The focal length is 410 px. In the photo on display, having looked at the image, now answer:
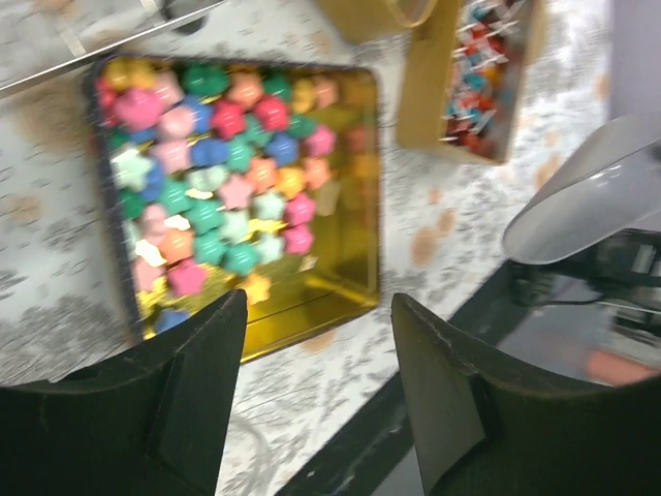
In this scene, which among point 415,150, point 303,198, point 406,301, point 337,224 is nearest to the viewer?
point 406,301

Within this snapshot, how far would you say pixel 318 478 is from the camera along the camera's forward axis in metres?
0.39

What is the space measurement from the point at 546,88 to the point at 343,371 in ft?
1.45

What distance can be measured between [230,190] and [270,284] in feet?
0.26

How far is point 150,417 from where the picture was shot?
0.221ft

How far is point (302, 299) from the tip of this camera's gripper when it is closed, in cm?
15.7

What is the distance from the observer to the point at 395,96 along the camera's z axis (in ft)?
1.14

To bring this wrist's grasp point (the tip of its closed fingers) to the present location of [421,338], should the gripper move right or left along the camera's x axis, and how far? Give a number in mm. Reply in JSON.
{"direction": "right", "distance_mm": 27}

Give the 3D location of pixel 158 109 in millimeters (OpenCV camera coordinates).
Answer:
(-82, -72, 202)

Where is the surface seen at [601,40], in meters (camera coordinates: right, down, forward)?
(0.413, -0.311, 0.592)

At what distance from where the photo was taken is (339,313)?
28.9 cm

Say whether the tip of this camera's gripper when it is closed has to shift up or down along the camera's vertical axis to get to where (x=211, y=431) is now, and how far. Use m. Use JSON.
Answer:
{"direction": "down", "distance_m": 0.028}

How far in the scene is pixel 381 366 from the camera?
0.41 meters

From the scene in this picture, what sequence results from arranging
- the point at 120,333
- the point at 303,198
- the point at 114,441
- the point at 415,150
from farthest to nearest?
the point at 415,150 > the point at 303,198 > the point at 120,333 > the point at 114,441

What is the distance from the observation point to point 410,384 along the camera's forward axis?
0.383 ft

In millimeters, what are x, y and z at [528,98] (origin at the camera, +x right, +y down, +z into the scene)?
(252, -187, 490)

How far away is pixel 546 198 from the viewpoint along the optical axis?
22.3 centimetres

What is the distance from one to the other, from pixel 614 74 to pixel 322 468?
74.2 centimetres

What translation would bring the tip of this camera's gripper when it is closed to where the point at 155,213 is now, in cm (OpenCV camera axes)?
(-9.0, -3.9, 7.1)

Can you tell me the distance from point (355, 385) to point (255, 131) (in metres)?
0.26

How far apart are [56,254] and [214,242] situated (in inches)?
3.33

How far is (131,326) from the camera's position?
0.663ft

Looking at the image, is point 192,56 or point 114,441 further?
point 192,56

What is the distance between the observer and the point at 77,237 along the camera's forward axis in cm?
22.0

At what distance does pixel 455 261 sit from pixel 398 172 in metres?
0.15

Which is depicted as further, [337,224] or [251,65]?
[337,224]
